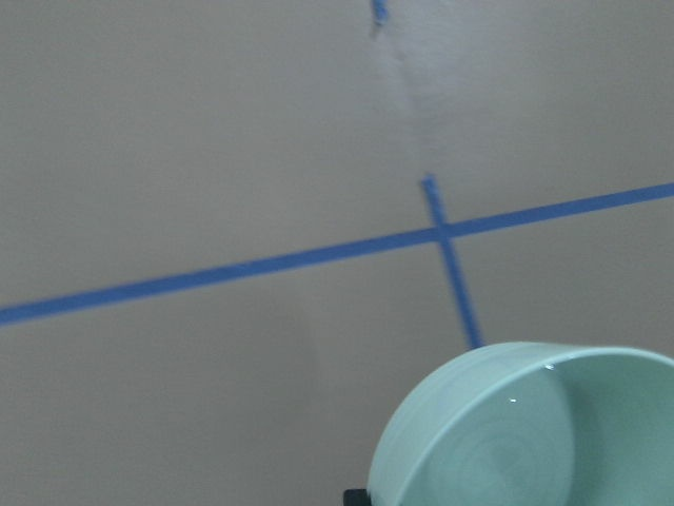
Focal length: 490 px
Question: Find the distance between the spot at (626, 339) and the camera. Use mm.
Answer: That's 335 mm.

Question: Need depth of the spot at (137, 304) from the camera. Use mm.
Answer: About 288 mm.

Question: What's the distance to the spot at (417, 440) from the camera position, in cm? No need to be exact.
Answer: The camera is 15 cm from the spot at (417, 440).

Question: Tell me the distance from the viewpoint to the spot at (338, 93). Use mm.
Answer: Around 333 mm.

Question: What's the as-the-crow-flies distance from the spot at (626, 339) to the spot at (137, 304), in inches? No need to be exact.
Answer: I get 13 in.

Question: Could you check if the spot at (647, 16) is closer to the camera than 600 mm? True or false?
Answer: true

